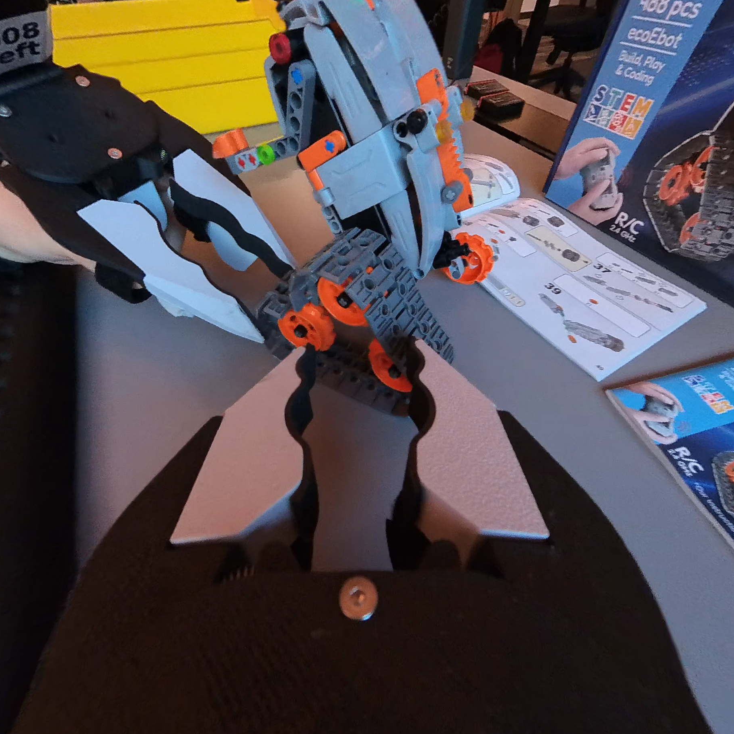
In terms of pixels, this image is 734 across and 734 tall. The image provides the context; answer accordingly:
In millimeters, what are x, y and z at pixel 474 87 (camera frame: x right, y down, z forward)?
(167, -432, 510)

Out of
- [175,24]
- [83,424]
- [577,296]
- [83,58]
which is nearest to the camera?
[83,424]

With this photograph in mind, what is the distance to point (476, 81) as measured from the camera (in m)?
0.518

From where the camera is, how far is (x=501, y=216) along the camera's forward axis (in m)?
0.301

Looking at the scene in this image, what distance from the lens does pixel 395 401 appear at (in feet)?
0.606

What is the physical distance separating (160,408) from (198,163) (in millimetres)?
144

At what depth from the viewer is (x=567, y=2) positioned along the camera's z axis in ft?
7.247

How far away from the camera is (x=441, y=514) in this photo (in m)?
0.067

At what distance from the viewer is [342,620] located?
0.047 metres

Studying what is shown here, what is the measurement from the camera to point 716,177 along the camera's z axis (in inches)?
8.70

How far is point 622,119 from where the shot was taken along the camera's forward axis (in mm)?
254

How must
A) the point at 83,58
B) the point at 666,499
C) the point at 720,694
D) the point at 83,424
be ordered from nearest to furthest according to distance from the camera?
1. the point at 720,694
2. the point at 666,499
3. the point at 83,424
4. the point at 83,58

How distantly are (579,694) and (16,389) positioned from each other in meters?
0.259

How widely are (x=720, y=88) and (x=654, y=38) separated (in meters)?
0.057

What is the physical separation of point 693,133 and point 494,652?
33.4cm

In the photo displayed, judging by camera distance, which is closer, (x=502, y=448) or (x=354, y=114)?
(x=502, y=448)

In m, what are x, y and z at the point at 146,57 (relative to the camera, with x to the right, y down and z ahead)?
(-0.241, -0.338, 0.360)

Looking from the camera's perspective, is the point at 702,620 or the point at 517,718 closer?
the point at 517,718

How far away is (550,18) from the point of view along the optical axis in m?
1.975

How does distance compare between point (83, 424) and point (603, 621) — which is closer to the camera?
point (603, 621)

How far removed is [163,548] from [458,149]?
198 millimetres

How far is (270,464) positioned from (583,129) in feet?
1.200

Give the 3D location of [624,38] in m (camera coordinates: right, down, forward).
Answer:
(0.184, -0.233, 0.236)
